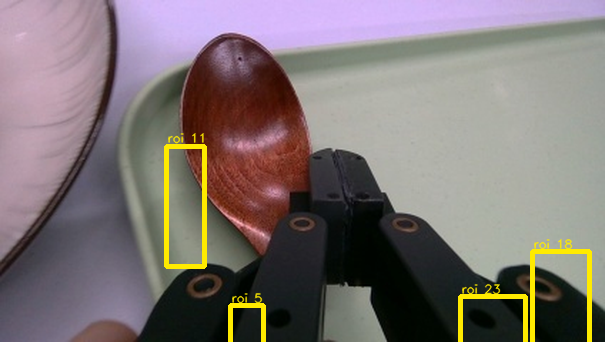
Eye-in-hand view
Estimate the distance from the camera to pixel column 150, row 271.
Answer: approximately 3.1 inches
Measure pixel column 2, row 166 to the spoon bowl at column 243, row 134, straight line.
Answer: approximately 2.6 inches
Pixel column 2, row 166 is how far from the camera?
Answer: approximately 3.3 inches
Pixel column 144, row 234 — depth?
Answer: approximately 3.2 inches
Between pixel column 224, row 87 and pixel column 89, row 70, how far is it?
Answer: approximately 1.4 inches
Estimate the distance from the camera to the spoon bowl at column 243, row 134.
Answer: approximately 3.8 inches
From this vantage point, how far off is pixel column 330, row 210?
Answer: approximately 3.0 inches
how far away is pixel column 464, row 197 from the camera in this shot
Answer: approximately 5.4 inches
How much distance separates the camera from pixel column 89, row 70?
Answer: approximately 3.4 inches
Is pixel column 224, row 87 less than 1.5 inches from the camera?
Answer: no
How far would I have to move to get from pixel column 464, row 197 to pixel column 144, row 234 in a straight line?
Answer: approximately 5.0 inches
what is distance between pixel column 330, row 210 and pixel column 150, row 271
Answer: approximately 1.9 inches
